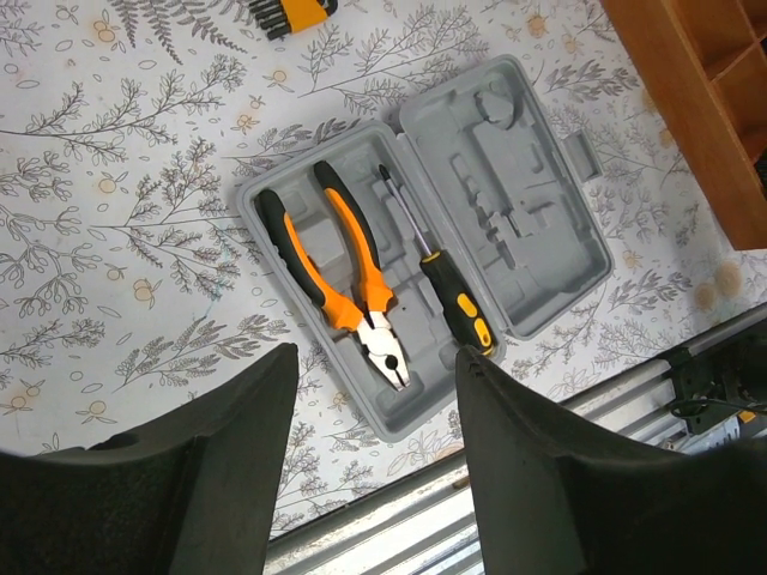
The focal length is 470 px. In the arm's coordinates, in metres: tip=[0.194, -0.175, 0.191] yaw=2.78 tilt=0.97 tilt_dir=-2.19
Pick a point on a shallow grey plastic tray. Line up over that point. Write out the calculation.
Shallow grey plastic tray: pixel (483, 168)
Spot straight below the gripper: (285, 331)
Gap right in the picture ≈ 0.151 m
Gap up in the picture ≈ 0.128 m
Picture right, in the arm's axes = (cos(yaw), sin(yaw)) = (cos(2.78), sin(2.78)) = (-0.935, 0.354)
Picture up, in the arm's axes = (-sin(yaw), cos(yaw)) = (-0.354, -0.935)
Move = gap right * picture right + gap up * picture up = 0.151 * (-0.935, 0.354) + 0.128 * (-0.354, -0.935) = (-0.186, -0.066) m
New position = tip + move = (0.194, -0.175) + (-0.186, -0.066) = (0.008, -0.241) m
Distance to move = sqrt((-0.186)^2 + (-0.066)^2) = 0.197 m
Already lined up (within 0.02 m)? 0.197 >= 0.02, so no
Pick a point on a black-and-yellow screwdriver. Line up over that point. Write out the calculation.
Black-and-yellow screwdriver: pixel (464, 318)
Spot straight below the gripper: (285, 331)
Gap right in the picture ≈ 0.124 m
Gap up in the picture ≈ 0.009 m
Picture right, in the arm's axes = (cos(yaw), sin(yaw)) = (cos(2.78), sin(2.78)) = (-0.935, 0.354)
Picture up, in the arm's axes = (-sin(yaw), cos(yaw)) = (-0.354, -0.935)
Move = gap right * picture right + gap up * picture up = 0.124 * (-0.935, 0.354) + 0.009 * (-0.354, -0.935) = (-0.119, 0.035) m
New position = tip + move = (0.194, -0.175) + (-0.119, 0.035) = (0.075, -0.140) m
Distance to move = sqrt((-0.119)^2 + 0.035^2) = 0.124 m
Already lined up (within 0.02 m)? 0.124 >= 0.02, so no
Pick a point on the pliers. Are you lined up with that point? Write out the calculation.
Pliers: pixel (368, 322)
Spot straight below the gripper: (285, 331)
Gap right in the picture ≈ 0.053 m
Gap up in the picture ≈ 0.006 m
Picture right, in the arm's axes = (cos(yaw), sin(yaw)) = (cos(2.78), sin(2.78)) = (-0.935, 0.354)
Picture up, in the arm's axes = (-sin(yaw), cos(yaw)) = (-0.354, -0.935)
Move = gap right * picture right + gap up * picture up = 0.053 * (-0.935, 0.354) + 0.006 * (-0.354, -0.935) = (-0.052, 0.013) m
New position = tip + move = (0.194, -0.175) + (-0.052, 0.013) = (0.142, -0.162) m
Distance to move = sqrt((-0.052)^2 + 0.013^2) = 0.054 m
Lined up (within 0.02 m)? 0.054 >= 0.02, so no
